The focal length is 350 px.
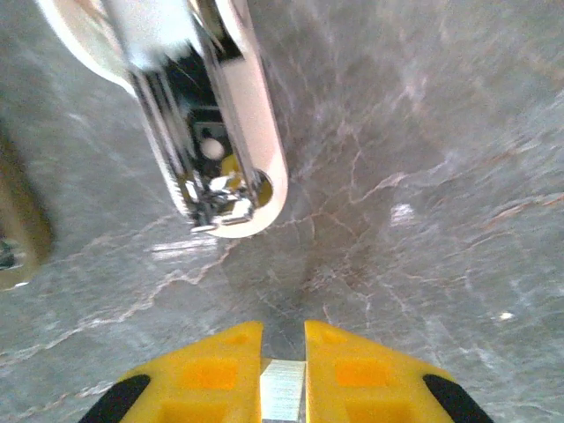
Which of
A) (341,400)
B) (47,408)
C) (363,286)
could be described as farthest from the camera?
(47,408)

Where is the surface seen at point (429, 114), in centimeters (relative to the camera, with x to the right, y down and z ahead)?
(3.3, -2.2, 7.9)

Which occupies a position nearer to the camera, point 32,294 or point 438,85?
point 438,85

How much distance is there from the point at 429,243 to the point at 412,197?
0.015 meters

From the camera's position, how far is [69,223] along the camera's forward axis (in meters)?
0.094

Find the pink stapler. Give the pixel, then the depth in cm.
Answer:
(257, 132), 7.3 cm

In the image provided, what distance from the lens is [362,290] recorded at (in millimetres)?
99

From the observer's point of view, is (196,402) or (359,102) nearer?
(196,402)

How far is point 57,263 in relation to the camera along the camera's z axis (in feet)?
0.325

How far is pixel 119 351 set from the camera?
11.2cm

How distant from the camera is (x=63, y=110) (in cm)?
8.1

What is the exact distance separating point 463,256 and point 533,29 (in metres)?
0.055

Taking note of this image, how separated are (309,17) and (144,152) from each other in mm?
49

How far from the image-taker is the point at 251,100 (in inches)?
2.76

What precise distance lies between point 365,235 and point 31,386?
0.127m

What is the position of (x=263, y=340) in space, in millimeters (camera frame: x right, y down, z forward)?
(-7, 41, 106)

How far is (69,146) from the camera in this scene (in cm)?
8.5

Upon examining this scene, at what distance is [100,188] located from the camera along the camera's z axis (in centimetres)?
8.9
